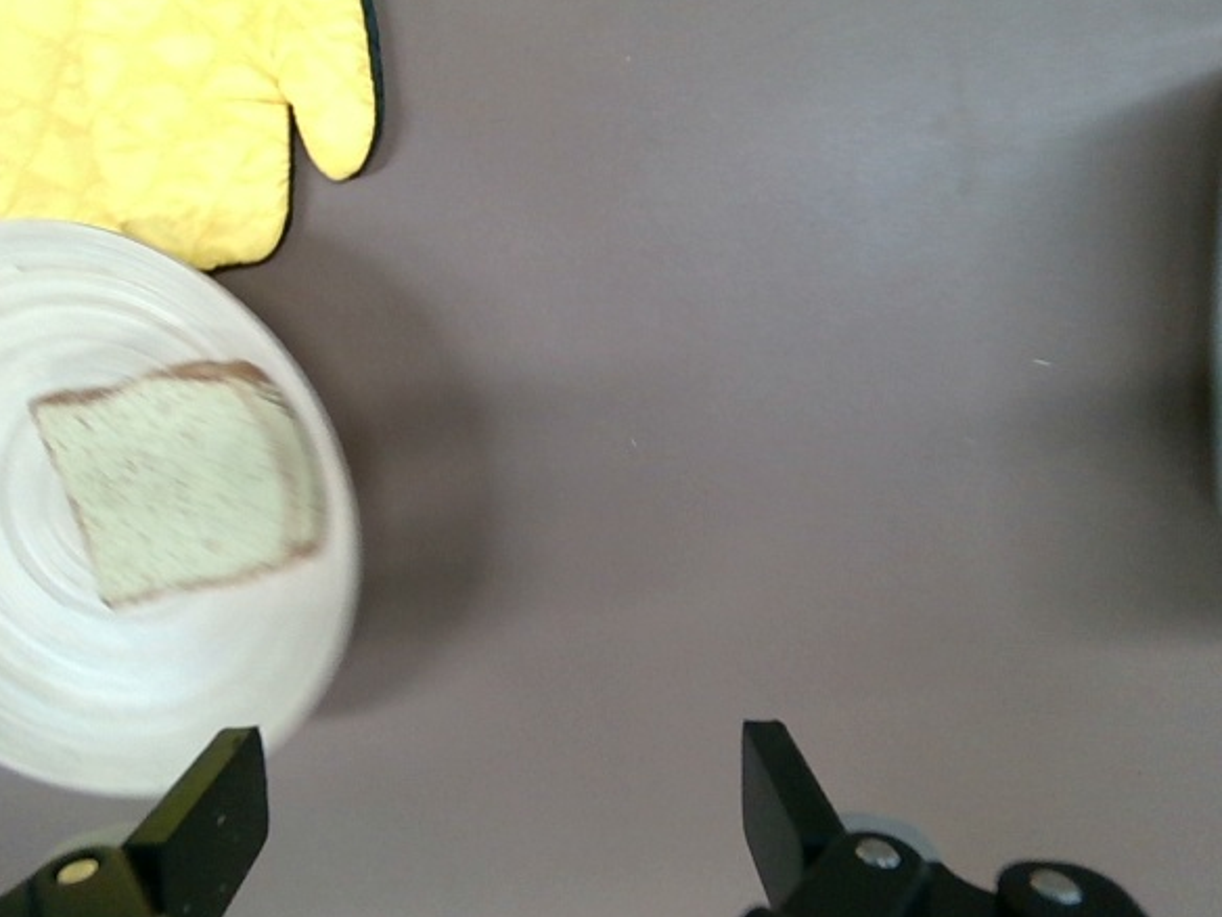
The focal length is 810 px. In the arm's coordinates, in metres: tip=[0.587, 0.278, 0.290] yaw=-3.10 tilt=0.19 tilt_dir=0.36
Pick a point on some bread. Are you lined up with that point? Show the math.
Bread: at (187, 465)
Going straight down, the gripper lands at: (627, 460)
Error right in the picture ≈ -0.235 m
Error up in the picture ≈ 0.000 m
Picture right, in the arm's axes = (cos(yaw), sin(yaw)) = (cos(-3.10), sin(-3.10)) = (-0.999, -0.042)
Picture up, in the arm's axes = (-sin(yaw), cos(yaw)) = (0.042, -0.999)
Move = error right · picture right + error up · picture up = -0.235 · (-0.999, -0.042) + 0.000 · (0.042, -0.999) = (0.235, 0.010) m
Target = tip + move = (0.587, 0.278) + (0.235, 0.010) = (0.822, 0.288) m
Distance to move = √(0.235² + 0.010²) = 0.235 m
Lined up (within 0.02 m)? 0.235 ≥ 0.02, so no
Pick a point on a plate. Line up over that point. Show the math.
Plate: at (76, 691)
Going straight down, the gripper lands at: (627, 460)
Error right in the picture ≈ -0.325 m
Error up in the picture ≈ -0.142 m
Picture right, in the arm's axes = (cos(yaw), sin(yaw)) = (cos(-3.10), sin(-3.10)) = (-0.999, -0.042)
Picture up, in the arm's axes = (-sin(yaw), cos(yaw)) = (0.042, -0.999)
Move = error right · picture right + error up · picture up = -0.325 · (-0.999, -0.042) + (-0.142) · (0.042, -0.999) = (0.319, 0.156) m
Target = tip + move = (0.587, 0.278) + (0.319, 0.156) = (0.906, 0.434) m
Distance to move = √(0.319² + 0.156²) = 0.355 m
Lined up before the move (within 0.02 m)? 0.355 ≥ 0.02, so no
